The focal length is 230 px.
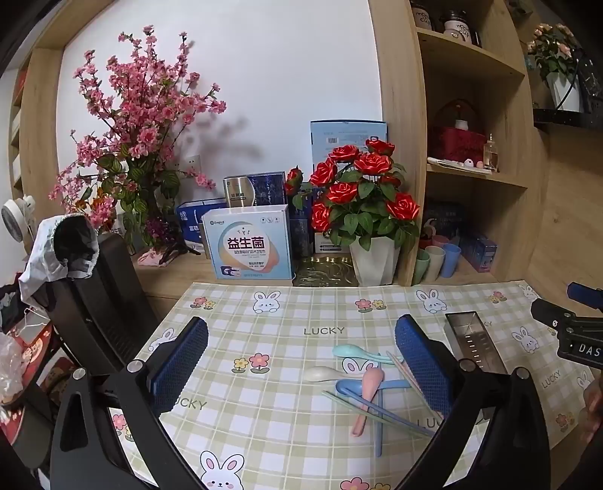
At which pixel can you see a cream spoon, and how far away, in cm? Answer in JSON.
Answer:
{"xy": [324, 373], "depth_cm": 39.2}

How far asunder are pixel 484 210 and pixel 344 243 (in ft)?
2.155

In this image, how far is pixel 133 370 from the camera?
0.199 ft

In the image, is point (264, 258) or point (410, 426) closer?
point (410, 426)

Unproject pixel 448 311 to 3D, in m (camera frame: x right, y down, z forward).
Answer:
(0.399, 0.164, 0.515)

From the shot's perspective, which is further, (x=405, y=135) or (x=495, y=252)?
(x=495, y=252)

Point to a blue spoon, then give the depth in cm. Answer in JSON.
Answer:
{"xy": [350, 388], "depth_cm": 35.4}

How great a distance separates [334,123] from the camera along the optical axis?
28.09 inches

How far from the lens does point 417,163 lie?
1.620ft

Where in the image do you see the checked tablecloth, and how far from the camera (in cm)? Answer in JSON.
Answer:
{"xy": [264, 414], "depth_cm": 32.6}

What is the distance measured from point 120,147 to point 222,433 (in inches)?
37.70

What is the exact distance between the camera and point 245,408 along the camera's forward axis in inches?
13.23

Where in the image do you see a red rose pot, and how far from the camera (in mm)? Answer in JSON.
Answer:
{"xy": [371, 211], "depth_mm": 495}

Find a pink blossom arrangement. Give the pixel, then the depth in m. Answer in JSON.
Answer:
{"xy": [131, 124], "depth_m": 0.548}

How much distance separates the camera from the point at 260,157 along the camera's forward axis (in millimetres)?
877

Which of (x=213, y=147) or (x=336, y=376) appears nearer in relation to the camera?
(x=336, y=376)

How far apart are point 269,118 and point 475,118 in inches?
32.82

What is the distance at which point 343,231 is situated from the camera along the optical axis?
595mm

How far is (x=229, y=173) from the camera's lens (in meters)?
0.917

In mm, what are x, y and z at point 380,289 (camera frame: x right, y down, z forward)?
(230, 111, 635)

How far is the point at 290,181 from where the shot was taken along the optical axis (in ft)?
2.035

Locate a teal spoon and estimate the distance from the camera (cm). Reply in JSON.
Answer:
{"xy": [349, 351], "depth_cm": 43.3}

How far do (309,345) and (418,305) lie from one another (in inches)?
12.39
